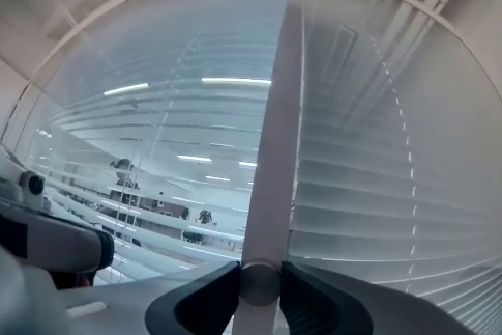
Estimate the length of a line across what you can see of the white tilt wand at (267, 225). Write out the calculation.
Physical size ≈ 3.0 cm
Edges: (246, 222), (288, 229)
Size in the image = √((288 − 246)² + (229 − 222)²) = 43 px
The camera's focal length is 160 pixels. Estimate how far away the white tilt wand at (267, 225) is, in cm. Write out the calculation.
Depth = focal length × physical size ÷ size in the image = 160 × 3.0 ÷ 43 = 11.2 cm
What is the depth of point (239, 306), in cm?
9.9
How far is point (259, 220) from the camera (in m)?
0.110
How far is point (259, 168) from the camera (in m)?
0.115
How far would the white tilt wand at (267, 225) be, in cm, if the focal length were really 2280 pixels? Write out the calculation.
Depth = focal length × physical size ÷ size in the image = 2280 × 3.0 ÷ 43 = 159.1 cm
